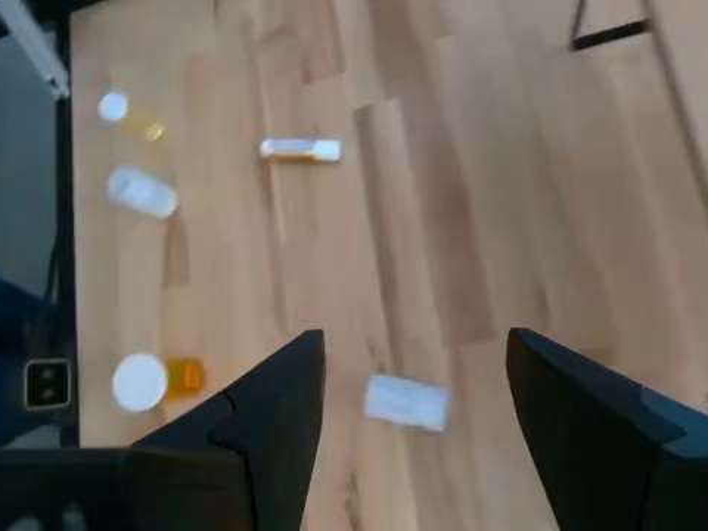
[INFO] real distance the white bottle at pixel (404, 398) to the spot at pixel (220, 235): 234 mm
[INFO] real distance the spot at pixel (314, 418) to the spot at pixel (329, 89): 412 mm
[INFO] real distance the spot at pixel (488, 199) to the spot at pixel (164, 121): 341 mm
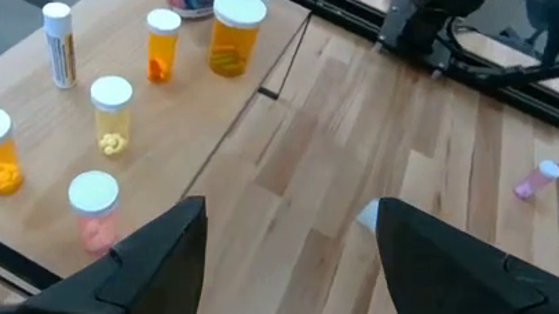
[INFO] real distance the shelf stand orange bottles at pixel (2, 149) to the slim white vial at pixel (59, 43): 100 mm
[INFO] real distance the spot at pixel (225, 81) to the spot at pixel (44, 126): 157 mm
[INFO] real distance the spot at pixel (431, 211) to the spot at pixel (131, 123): 398 mm
